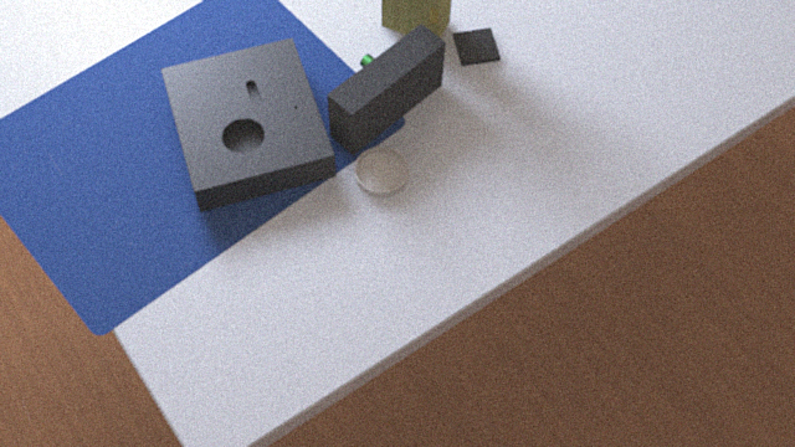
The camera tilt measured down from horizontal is 59°.
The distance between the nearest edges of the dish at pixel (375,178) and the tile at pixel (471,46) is 14.7 centimetres.
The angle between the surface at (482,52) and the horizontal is 1°.
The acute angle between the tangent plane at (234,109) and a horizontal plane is 0°.
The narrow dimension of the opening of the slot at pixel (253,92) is 1.1 centimetres.
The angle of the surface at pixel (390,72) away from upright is 90°.
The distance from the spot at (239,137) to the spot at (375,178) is 15.3 centimetres.
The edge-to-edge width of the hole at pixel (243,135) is 4.5 centimetres.
